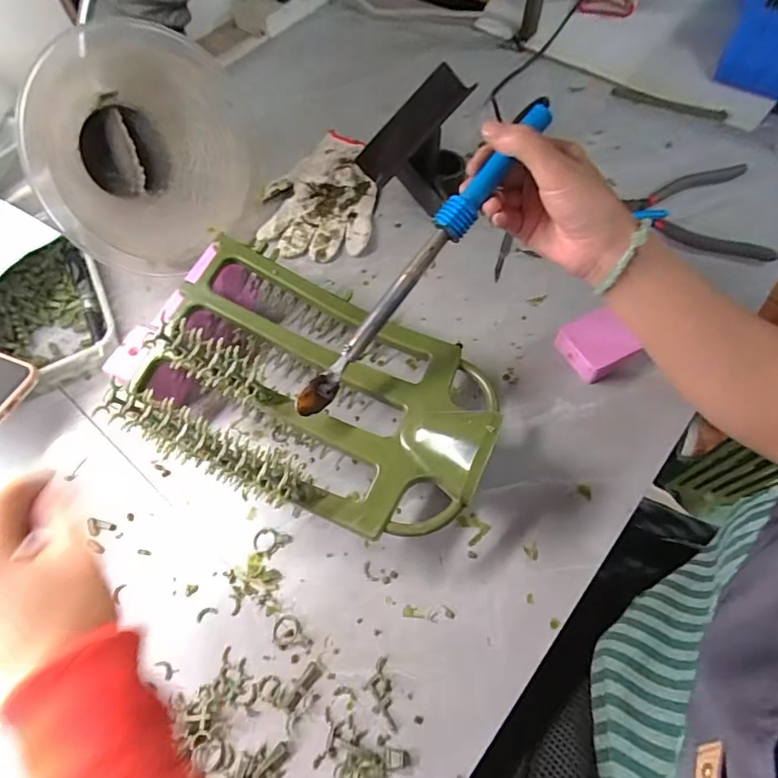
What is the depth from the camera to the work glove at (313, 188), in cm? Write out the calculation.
Edges: (329, 130), (329, 262)
Physical span parallel to the image plane: about 16.3 cm
Apparent span = 262 - 130 = 132 px
Focal length: about 470 px
Distance from the camera = focal length * physical span / apparent span = 470 * 16.3 / 132 = 58.0 cm
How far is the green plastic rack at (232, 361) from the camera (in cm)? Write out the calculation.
Edges: (133, 330), (477, 488)
Physical span parallel to the image plane: about 30.9 cm
Apparent span = sqrt((477 - 133)^2 + (488 - 330)^2) = 379 px
Distance from the camera = focal length * physical span / apparent span = 470 * 30.9 / 379 = 38.3 cm
